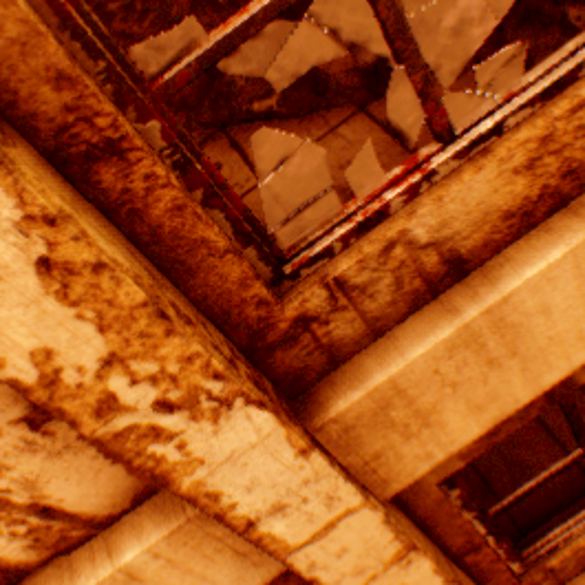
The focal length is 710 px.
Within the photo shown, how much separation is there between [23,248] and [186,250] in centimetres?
52

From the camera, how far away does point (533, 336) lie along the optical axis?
2.53 m

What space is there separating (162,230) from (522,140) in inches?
42.7

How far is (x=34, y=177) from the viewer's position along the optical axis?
1.33 metres

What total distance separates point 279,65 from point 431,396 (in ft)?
5.72

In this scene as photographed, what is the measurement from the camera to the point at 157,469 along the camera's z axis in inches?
79.9

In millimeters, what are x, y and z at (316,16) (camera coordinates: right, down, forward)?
(99, -1232, 3029)

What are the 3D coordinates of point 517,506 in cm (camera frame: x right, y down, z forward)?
(144, 136, 501)

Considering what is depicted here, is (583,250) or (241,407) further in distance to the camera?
(583,250)

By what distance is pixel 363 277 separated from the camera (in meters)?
2.18

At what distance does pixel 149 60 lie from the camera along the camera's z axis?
341 centimetres

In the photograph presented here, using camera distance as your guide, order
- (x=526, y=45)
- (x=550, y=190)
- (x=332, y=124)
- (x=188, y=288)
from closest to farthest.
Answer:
(x=188, y=288)
(x=550, y=190)
(x=526, y=45)
(x=332, y=124)

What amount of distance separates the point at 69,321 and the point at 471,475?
13.8 feet

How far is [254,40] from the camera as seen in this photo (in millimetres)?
3494

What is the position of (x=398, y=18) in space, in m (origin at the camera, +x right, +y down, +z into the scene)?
(0.26, -0.70, 1.75)

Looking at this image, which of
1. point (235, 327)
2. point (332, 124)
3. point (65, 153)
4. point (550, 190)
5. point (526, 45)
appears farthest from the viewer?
point (332, 124)

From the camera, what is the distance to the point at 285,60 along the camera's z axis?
328 cm

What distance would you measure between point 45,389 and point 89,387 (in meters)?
0.11

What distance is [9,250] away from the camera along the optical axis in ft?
4.54

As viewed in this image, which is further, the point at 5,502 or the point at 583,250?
the point at 583,250

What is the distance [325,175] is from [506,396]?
1122 millimetres

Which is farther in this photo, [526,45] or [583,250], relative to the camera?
[526,45]

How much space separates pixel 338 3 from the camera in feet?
10.1
